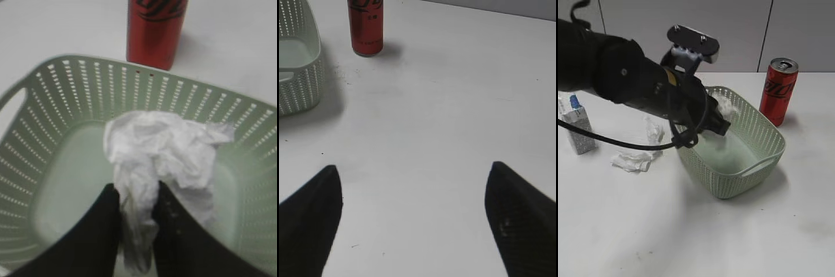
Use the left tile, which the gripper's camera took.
Input: I want to know how far the basket near (0,124) is from pixel (238,203). I need it in mm. No need to be exact.
Output: Best guess: 235 mm.
Input: Which has the lower depth value, pixel (274,100) or pixel (65,173)?
Output: It looks like pixel (65,173) is nearer.
Input: does the camera sit more than 600 mm from the basket near (0,124)
Return a boolean.
Output: false
Input: So how far is pixel (77,196) from pixel (76,131) in mm? No need to be exact.
Output: About 62 mm apart.
Input: Which one is less deep in the scene, pixel (98,254) or pixel (77,196)?
Output: pixel (98,254)
Input: How far is pixel (76,131) from me, looking through this camera in mm? No need to be exact.
Output: Close to 271 mm.
Input: Is it pixel (218,73) or pixel (238,203) that's closer to the camera?
Output: Pixel (238,203) is the nearer one.
